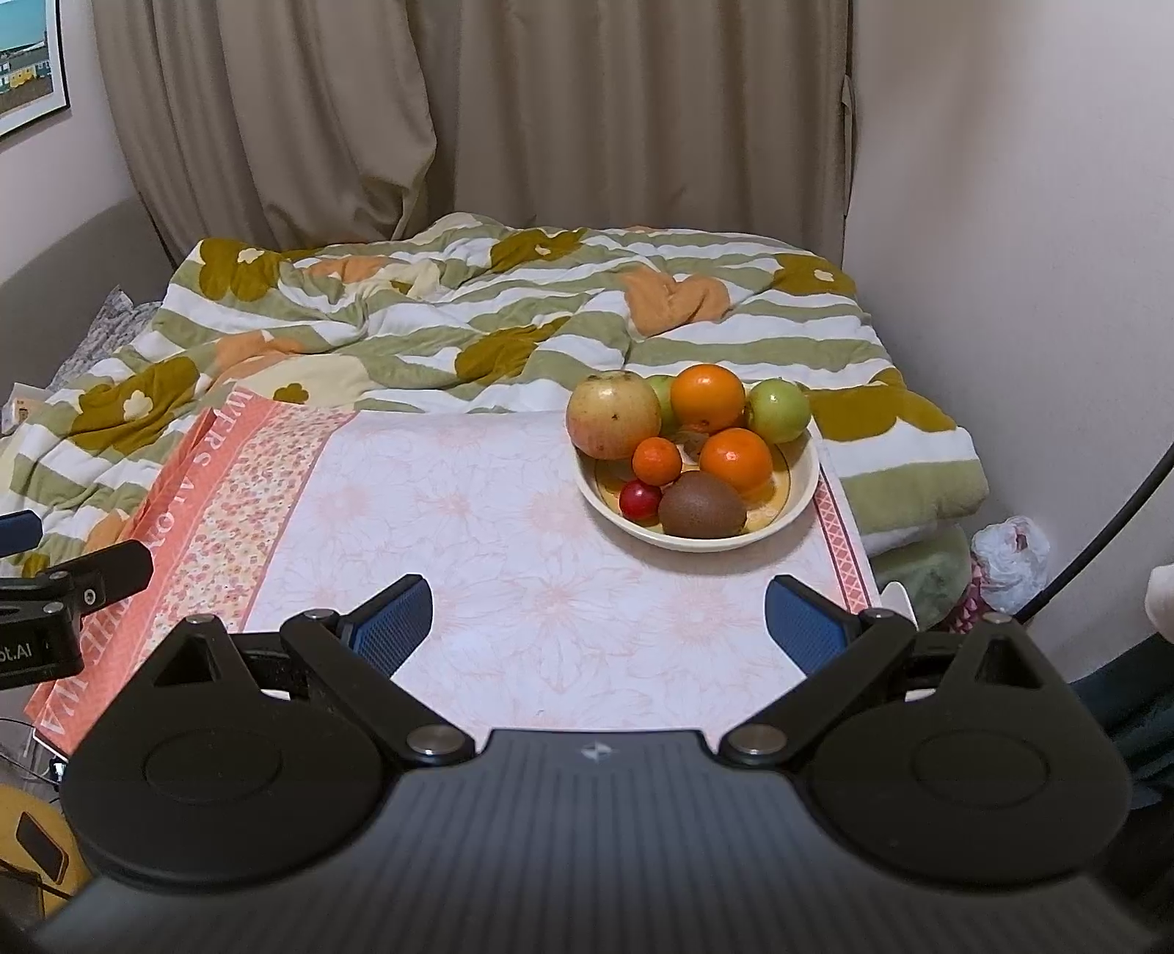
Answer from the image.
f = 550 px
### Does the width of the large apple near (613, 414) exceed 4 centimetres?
yes

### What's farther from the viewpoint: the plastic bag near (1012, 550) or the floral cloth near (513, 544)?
the plastic bag

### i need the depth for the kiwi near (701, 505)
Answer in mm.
approx. 372 millimetres

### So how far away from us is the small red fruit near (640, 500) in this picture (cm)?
approx. 39.9 centimetres

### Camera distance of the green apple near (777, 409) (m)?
approx. 0.412 metres

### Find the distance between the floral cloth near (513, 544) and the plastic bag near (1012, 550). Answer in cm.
approx. 75.5 centimetres

